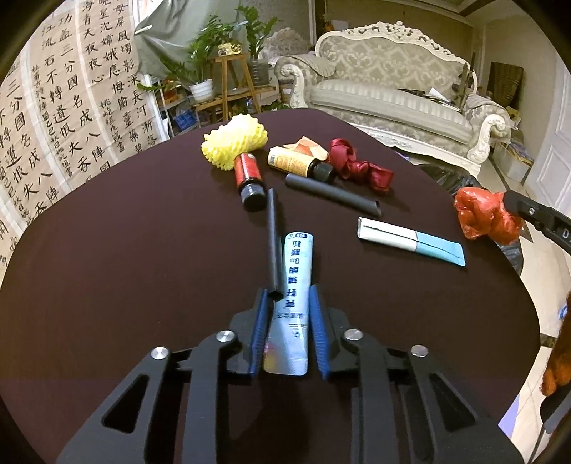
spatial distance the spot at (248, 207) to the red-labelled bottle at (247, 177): 2.7 centimetres.
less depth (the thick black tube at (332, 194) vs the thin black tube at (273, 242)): The thin black tube.
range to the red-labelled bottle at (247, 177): 18.1 centimetres.
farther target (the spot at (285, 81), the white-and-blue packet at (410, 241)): The spot at (285, 81).
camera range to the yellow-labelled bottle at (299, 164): 19.6 centimetres.
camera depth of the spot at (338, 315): 9.1 centimetres.
